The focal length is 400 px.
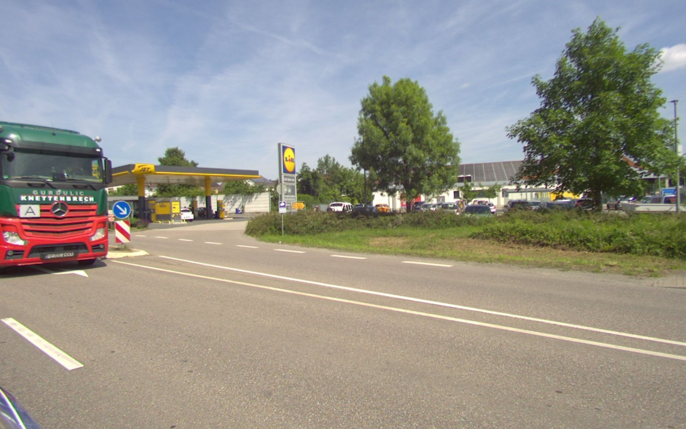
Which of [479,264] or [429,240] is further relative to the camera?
[429,240]

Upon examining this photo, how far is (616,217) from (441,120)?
373 inches

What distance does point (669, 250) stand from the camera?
12061 mm

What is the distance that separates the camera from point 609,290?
7.13 metres

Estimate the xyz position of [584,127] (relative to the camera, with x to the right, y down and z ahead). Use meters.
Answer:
(10.57, -3.72, 17.95)

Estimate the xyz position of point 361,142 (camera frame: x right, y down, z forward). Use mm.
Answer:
(1026, -3951, 22804)

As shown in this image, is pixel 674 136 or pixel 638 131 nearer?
pixel 638 131

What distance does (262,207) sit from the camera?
6536 cm

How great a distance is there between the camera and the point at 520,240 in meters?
15.0

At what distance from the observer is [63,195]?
35.1 feet

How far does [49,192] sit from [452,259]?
1126 cm

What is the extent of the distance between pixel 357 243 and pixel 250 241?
6364 millimetres

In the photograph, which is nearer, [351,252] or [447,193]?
[351,252]

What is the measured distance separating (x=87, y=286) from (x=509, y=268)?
377 inches

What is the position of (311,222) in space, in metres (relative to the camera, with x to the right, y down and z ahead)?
(-1.67, 0.42, 21.51)

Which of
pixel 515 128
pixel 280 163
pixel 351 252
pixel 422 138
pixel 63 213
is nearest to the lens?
pixel 63 213

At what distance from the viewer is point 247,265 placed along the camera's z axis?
11.5m

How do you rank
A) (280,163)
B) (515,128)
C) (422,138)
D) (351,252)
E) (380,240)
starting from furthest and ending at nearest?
(280,163) > (515,128) > (422,138) > (380,240) > (351,252)

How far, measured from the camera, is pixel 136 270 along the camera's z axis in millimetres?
10644

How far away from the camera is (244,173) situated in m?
50.1

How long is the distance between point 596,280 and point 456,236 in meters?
8.45

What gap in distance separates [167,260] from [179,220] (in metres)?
31.2

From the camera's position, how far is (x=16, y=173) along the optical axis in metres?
10.9
